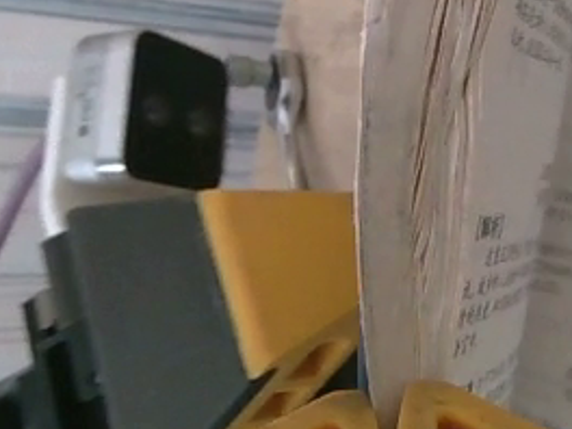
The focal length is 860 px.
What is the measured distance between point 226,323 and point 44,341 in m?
0.059

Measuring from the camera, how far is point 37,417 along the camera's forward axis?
0.184 meters

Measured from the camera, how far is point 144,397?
15.1 centimetres

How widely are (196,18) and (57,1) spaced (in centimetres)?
7.8

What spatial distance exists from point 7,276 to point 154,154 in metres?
0.353

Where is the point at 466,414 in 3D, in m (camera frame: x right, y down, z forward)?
(0.018, 0.019, 0.084)

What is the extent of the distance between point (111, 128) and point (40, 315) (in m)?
0.048

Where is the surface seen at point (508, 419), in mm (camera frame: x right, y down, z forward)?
(22, 20, 83)

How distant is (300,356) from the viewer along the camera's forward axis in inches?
5.70

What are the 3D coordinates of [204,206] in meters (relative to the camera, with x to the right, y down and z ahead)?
(-0.014, -0.002, 0.152)

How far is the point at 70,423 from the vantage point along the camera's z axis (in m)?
0.180

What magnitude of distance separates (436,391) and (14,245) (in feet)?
1.584

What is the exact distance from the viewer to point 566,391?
0.751 ft

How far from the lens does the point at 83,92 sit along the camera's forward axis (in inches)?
8.97

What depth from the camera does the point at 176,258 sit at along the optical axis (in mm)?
153

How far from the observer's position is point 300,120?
45.1 centimetres

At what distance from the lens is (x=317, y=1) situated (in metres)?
0.433
